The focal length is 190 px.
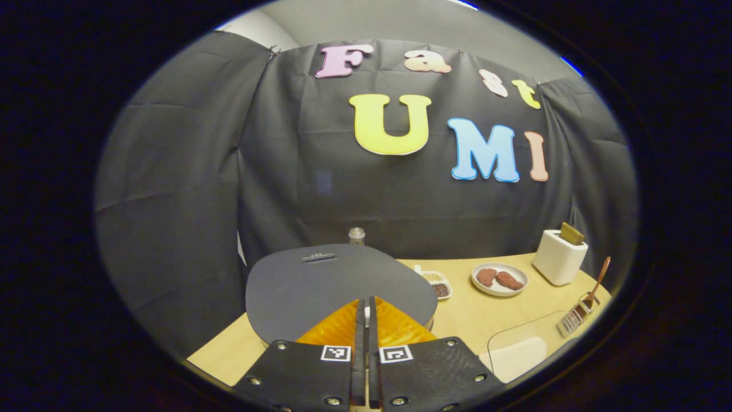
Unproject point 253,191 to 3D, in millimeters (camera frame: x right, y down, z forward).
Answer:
(-518, -84, 723)

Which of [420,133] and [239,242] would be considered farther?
[239,242]

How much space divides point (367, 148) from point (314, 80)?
1.778ft

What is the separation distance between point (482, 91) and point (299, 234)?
1256mm

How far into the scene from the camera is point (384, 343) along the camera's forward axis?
0.243ft

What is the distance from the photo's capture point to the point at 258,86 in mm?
668

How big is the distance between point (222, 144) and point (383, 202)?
0.793m

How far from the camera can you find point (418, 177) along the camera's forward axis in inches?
27.82

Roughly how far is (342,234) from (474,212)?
1.939 feet

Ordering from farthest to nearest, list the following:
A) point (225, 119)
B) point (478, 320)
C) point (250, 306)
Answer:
point (225, 119), point (478, 320), point (250, 306)

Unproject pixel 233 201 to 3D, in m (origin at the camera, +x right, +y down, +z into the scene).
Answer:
(-0.614, -0.034, 0.679)

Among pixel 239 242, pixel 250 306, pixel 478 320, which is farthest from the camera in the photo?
pixel 239 242

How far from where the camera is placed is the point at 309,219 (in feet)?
2.445

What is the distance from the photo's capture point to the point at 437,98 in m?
0.663

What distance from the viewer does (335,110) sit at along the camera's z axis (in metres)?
0.693

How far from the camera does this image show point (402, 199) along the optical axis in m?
0.720

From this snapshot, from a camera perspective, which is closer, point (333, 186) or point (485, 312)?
point (485, 312)

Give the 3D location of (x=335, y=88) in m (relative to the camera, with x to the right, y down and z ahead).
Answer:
(-0.147, -0.649, 0.687)

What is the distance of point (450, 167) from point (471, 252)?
44.5cm

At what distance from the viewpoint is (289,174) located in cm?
72.0

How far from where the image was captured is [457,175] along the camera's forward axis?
2.280ft

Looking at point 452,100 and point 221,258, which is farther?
point 452,100

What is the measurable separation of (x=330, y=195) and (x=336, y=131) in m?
0.310
